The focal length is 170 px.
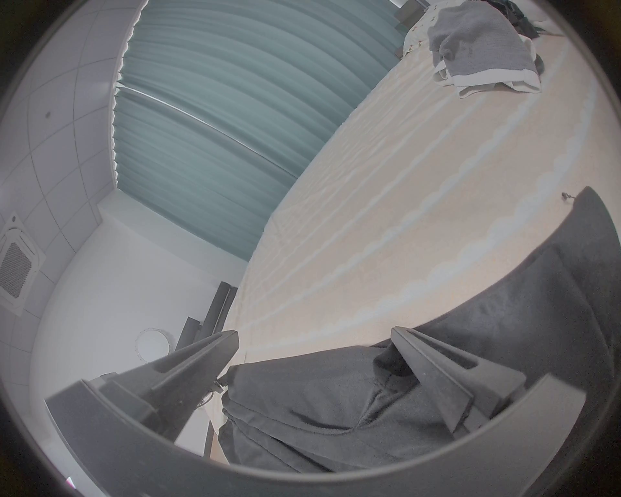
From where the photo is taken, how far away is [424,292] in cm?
11.9

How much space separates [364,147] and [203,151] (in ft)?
5.480

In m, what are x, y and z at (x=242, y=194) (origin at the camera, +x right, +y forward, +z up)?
(-0.724, 1.674, 0.580)

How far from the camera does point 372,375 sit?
0.372ft

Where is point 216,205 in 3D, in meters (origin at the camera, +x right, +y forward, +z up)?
(-1.112, 1.796, 0.504)

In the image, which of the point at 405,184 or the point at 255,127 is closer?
the point at 405,184

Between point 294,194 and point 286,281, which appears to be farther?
point 294,194

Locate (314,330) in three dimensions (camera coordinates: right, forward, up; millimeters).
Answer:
(5, 216, -112)

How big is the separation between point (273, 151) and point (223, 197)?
80.6 cm

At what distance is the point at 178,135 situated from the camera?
1.176m

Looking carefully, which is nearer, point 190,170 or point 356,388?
point 356,388

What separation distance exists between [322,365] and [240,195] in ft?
6.068

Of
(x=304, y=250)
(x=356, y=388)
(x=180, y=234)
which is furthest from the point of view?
(x=180, y=234)

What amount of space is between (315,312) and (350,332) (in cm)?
7.9

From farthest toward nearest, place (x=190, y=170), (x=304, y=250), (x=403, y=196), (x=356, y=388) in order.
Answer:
(x=190, y=170)
(x=304, y=250)
(x=403, y=196)
(x=356, y=388)

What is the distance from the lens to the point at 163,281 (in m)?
1.731

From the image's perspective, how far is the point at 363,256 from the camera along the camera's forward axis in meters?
0.205

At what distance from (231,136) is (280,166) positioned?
1.734 ft

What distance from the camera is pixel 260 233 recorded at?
2067mm

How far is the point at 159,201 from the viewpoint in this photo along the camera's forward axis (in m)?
1.707

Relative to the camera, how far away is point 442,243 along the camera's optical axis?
12.2cm

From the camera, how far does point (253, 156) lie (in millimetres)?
1376

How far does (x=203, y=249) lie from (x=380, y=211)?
8.371 ft
